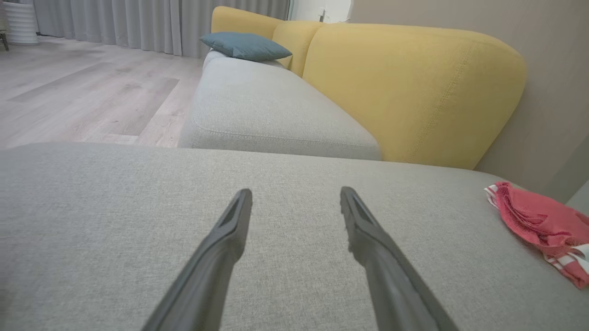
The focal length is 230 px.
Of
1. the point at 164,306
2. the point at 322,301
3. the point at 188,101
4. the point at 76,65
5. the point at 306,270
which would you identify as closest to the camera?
the point at 164,306

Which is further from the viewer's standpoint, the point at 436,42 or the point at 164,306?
the point at 436,42

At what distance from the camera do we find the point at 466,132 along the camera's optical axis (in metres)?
0.614

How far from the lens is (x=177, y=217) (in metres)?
0.217

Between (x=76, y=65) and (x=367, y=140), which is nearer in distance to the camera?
(x=367, y=140)

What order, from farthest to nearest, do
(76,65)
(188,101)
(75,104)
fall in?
1. (76,65)
2. (188,101)
3. (75,104)

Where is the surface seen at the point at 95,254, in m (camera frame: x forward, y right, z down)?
(0.170, -0.156, 0.063)

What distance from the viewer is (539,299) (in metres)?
0.219

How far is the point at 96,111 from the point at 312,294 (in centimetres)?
152.6

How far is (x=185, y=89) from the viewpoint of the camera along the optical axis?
5.893ft

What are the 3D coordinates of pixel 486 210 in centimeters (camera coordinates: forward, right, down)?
(35.4, 30.9, 5.8)

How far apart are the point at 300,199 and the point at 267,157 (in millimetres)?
130

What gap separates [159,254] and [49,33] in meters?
4.131

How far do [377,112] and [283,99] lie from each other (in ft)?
1.059

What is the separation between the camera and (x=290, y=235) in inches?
8.86

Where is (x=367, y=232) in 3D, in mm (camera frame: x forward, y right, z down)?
(76, 25, 20)

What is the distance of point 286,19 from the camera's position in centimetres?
314.8

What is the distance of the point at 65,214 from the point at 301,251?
0.218m

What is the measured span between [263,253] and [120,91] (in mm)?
1812

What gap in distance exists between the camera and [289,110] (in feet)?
2.117

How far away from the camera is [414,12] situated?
1.038 m

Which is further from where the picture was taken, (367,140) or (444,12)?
(444,12)

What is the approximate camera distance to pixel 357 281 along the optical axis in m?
0.196
